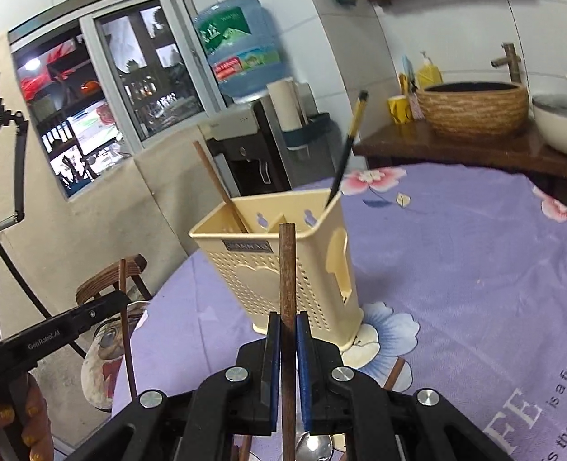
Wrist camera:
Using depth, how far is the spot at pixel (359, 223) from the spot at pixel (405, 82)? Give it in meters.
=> Around 0.868 meters.
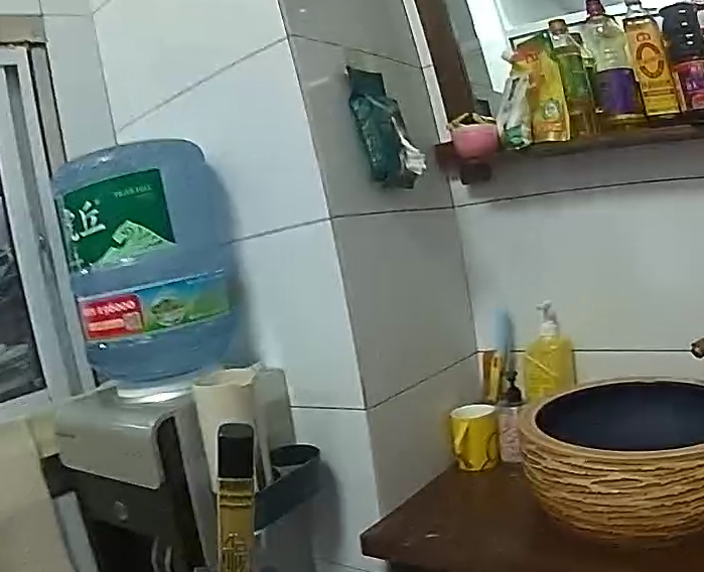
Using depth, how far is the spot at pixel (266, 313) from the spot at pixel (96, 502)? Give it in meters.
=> Around 0.440 meters.
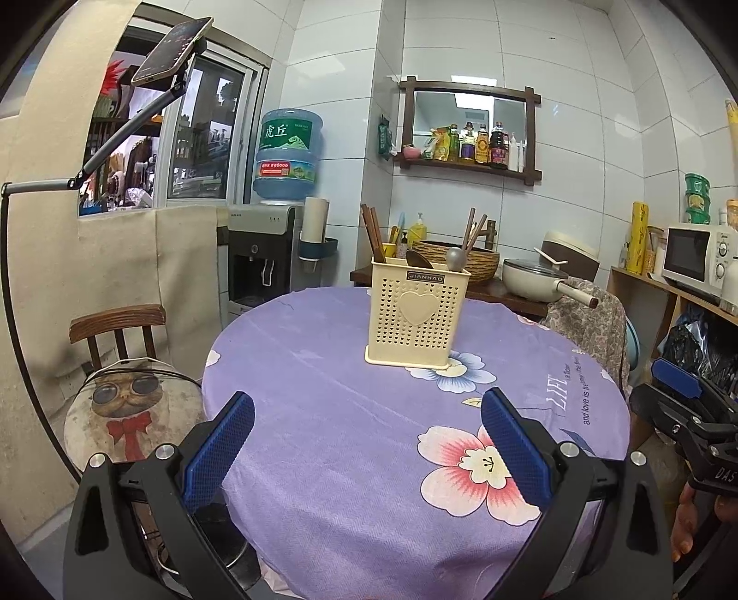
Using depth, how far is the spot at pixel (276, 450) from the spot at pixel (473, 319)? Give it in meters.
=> Around 0.557 meters.
